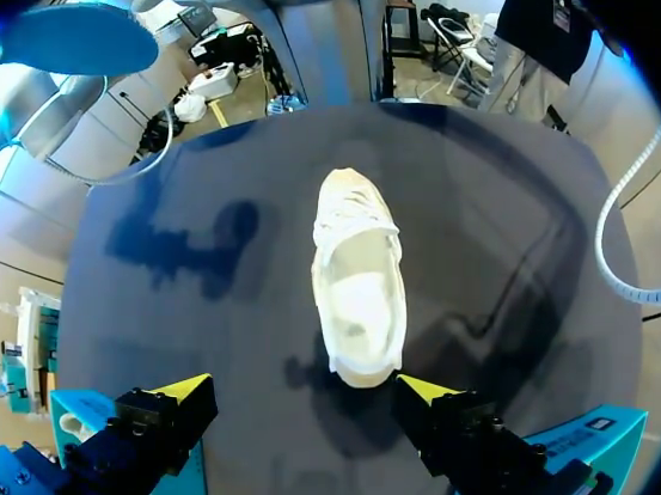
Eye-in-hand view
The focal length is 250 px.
Grasp planning: width of the shoe at <359, 283>?
A: 139 millimetres
B: 88 millimetres
B: 88 millimetres
Guess how far the shoe at <359, 283> is from the lens.
A: 163 millimetres
B: 541 millimetres
C: 297 millimetres
C: 297 millimetres
